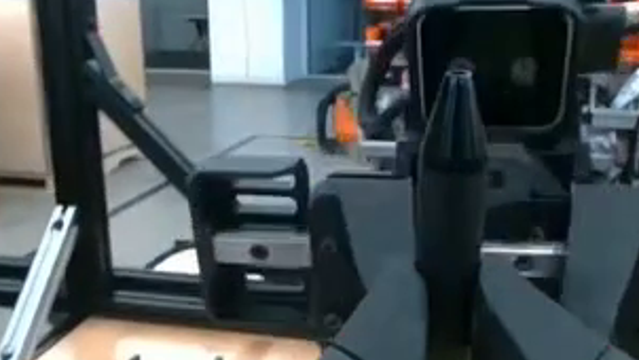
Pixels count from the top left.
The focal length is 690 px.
Operator: Give me the range from the camera to the pen shaft located at (443, 295). Report lengths in cm. Round it. Just the number.
Robot: 10
Operator: Which object lies further away from the lens, the spot at pixel (318, 45) or the spot at pixel (542, 149)?
Robot: spot at pixel (318, 45)
Operator: Where along the depth axis is the spot at pixel (81, 206), counting from the camera? Report lengths in cm. Round it. Just the number.
Robot: 63
Operator: I'd like to know which is nearer the camera: the spot at pixel (489, 79) or the spot at pixel (39, 7).
Robot: spot at pixel (489, 79)
Operator: What depth does the camera see the spot at pixel (132, 217) at? Report lengths in cm. Round it. Just the number.
Robot: 341
